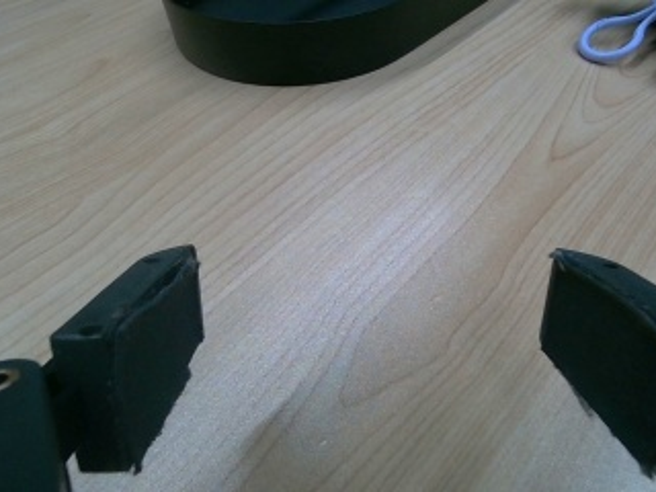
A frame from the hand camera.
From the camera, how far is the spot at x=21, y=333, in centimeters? Looks like 13.9 centimeters.
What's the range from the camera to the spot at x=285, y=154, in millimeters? That's 186 millimeters.
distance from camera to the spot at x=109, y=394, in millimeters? Its depth is about 65 millimeters.
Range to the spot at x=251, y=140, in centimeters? It's roughly 19.3 centimeters from the lens.
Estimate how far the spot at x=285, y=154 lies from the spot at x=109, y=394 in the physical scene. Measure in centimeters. Just about 13.6 centimeters.
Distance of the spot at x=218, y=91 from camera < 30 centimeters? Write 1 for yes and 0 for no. 1
